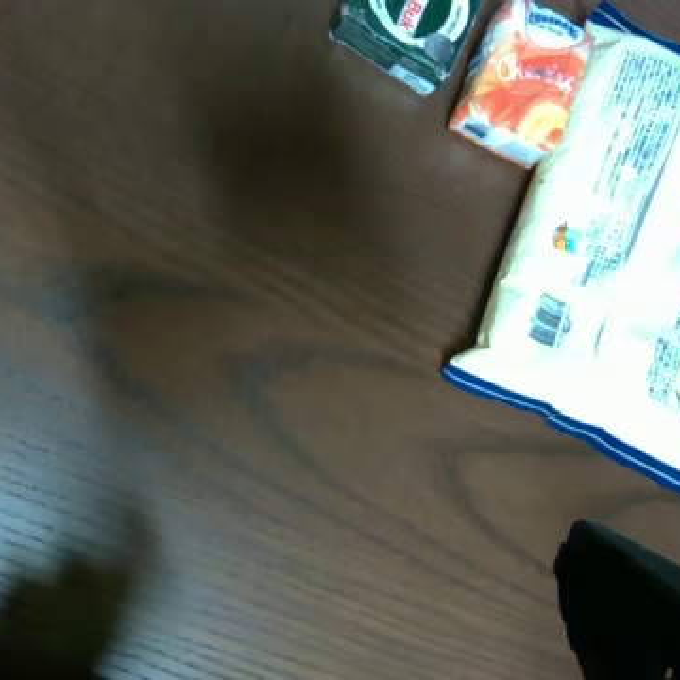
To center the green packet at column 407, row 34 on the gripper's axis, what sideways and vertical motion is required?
Right 7.2 cm; up 7.6 cm

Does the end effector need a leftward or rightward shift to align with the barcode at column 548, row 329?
Right

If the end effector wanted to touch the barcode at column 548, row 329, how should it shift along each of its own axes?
Right 14.1 cm; down 5.2 cm; forward 19.7 cm

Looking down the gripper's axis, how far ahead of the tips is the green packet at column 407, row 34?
25.5 cm

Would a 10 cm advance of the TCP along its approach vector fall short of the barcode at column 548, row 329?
Yes

